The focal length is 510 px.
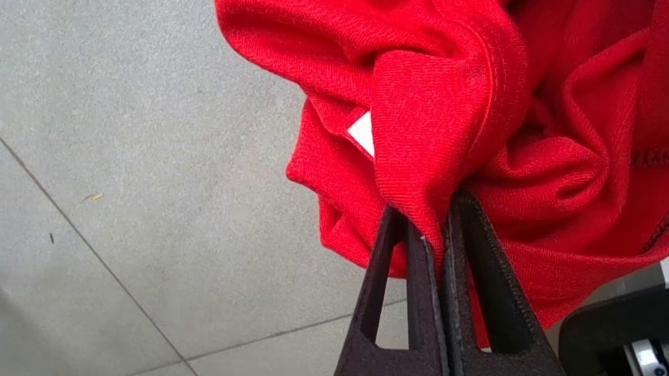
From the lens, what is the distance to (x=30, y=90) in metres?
0.611

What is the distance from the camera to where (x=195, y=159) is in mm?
615

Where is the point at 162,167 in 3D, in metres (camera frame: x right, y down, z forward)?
(-0.203, -0.024, 0.628)

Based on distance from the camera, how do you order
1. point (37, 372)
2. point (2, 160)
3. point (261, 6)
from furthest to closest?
1. point (37, 372)
2. point (2, 160)
3. point (261, 6)

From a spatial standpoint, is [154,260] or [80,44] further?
[154,260]

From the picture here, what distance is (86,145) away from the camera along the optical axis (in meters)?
0.633

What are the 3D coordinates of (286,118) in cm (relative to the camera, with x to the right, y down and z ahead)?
(-5.2, -7.6, 56.9)

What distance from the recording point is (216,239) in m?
0.666

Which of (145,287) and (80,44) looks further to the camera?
(145,287)

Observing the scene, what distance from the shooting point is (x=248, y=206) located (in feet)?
2.077

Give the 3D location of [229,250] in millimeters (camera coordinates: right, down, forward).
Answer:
(-136, 82, 671)

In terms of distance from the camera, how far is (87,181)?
25.90 inches

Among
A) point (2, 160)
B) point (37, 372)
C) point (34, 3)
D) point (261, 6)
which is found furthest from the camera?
point (37, 372)

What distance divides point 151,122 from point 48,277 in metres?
0.317

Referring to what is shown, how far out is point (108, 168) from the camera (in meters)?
0.643

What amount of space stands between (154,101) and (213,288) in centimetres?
26.4

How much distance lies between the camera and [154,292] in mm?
731

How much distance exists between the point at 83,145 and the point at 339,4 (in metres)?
0.590

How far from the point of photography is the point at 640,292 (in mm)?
313

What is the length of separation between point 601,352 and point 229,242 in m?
0.455

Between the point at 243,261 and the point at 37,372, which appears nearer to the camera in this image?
the point at 243,261

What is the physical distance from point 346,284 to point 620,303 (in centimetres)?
39.1

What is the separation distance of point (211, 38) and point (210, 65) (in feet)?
0.093
